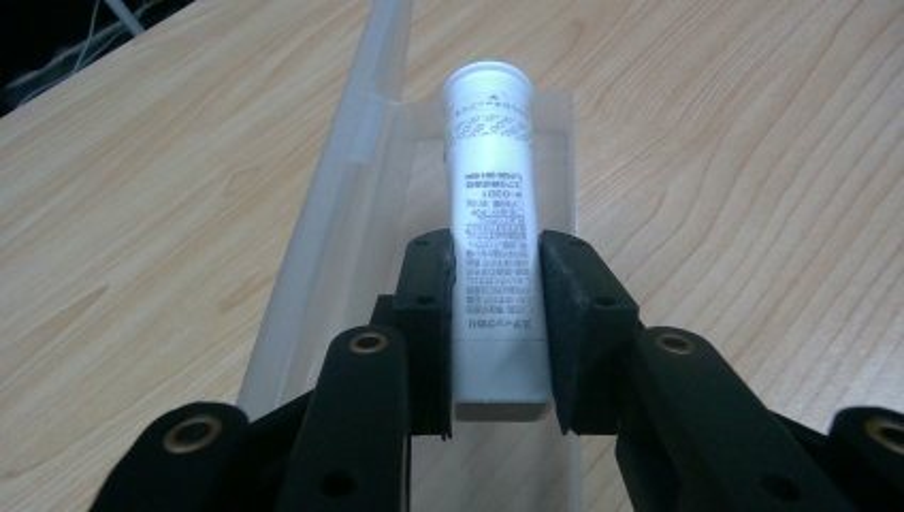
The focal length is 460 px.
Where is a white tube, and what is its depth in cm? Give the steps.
Position in the image: (491, 203)
Edge pixels: (452, 238), (538, 236)
Apparent size = √((538 - 452)² + (238 - 236)²) = 86 px
Physical size ≈ 1.9 cm
Depth = focal length × physical size / apparent size = 460 × 1.9 / 86 = 10.2 cm
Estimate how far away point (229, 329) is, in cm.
17.8
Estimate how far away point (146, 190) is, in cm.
23.1
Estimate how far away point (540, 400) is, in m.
0.087
